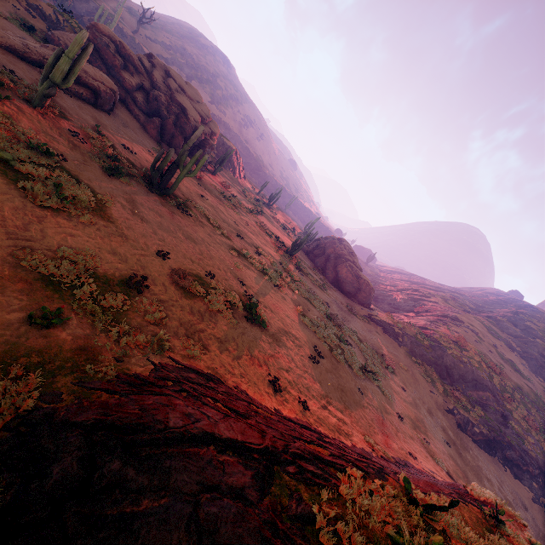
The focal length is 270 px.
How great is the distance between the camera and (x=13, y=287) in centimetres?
495

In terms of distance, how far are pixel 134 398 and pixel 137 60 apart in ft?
88.6

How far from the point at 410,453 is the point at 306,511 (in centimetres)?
1139

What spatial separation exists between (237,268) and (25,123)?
952 centimetres

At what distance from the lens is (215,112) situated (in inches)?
2491

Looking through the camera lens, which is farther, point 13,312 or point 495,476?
point 495,476

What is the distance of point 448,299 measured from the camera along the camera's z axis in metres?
59.2

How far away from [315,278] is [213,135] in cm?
1755

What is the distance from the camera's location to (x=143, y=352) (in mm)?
5695

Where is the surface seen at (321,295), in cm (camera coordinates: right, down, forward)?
(428, 205, 2380)

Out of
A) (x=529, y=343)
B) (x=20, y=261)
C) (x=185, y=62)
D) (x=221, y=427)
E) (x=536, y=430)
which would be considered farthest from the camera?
(x=185, y=62)

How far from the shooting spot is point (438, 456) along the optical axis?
15.0 metres

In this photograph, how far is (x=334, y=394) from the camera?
36.9 feet

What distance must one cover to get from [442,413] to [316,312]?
14.9 meters

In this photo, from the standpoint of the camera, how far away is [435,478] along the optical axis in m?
10.5

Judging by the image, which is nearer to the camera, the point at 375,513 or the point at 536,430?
the point at 375,513

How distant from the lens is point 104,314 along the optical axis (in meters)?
5.89

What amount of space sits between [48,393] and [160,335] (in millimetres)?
2282

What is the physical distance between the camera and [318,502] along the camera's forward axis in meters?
3.02

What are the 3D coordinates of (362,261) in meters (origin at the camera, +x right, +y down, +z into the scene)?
(24.44, -3.13, 74.12)

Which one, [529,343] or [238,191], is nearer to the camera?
[238,191]

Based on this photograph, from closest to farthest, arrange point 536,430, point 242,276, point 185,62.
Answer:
point 242,276
point 536,430
point 185,62

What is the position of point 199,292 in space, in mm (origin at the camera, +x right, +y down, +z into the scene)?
(-2557, 703, 9570)
